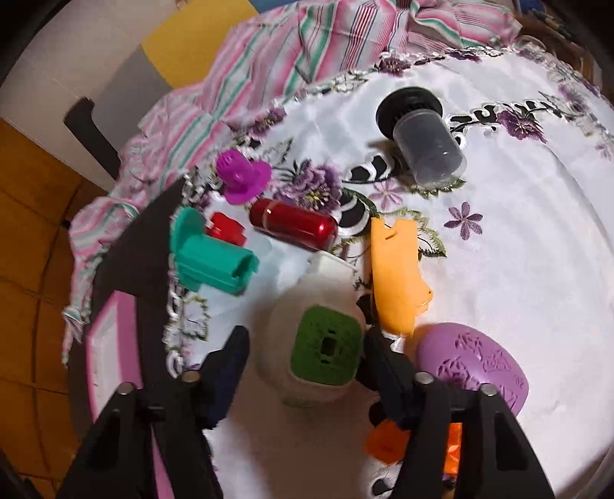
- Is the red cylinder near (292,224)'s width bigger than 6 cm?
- no
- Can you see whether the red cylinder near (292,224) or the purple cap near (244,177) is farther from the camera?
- the purple cap
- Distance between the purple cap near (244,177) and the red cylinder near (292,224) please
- 0.085 m
